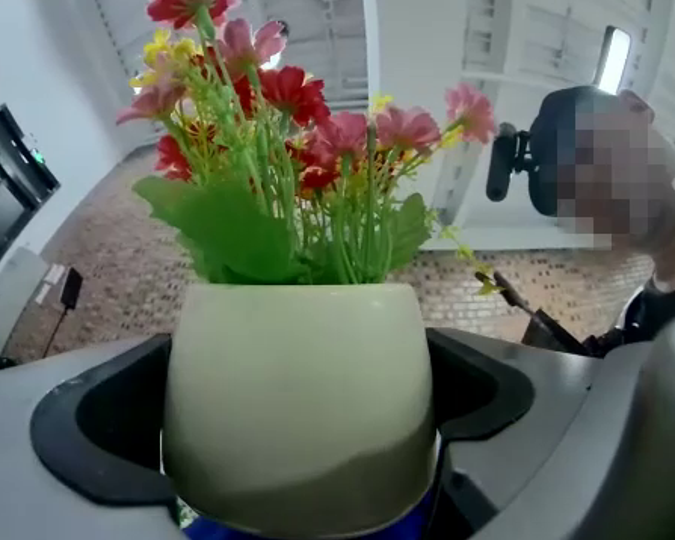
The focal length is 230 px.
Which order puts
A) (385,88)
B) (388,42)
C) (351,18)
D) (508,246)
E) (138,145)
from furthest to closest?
(138,145) > (351,18) > (508,246) > (385,88) > (388,42)

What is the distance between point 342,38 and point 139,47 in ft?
14.153

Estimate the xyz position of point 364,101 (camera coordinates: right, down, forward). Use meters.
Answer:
(0.638, -3.157, 3.670)

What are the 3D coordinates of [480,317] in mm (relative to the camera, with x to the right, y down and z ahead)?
(1051, 374, 1623)

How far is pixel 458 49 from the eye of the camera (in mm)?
722

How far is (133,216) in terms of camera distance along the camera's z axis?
91.91 inches

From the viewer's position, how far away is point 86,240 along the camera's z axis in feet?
6.946

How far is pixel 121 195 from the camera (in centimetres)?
264.2

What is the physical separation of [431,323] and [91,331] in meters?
3.011

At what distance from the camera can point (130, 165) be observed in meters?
3.202

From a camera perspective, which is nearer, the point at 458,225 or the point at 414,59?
the point at 414,59

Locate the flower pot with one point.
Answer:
(299,408)

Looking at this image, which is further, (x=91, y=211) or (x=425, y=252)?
(x=91, y=211)

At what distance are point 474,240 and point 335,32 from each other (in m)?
3.910

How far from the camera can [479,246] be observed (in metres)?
1.923

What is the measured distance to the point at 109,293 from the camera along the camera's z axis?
5.654 feet

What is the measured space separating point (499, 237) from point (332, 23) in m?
4.044

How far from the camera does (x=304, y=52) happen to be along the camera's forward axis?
2882mm
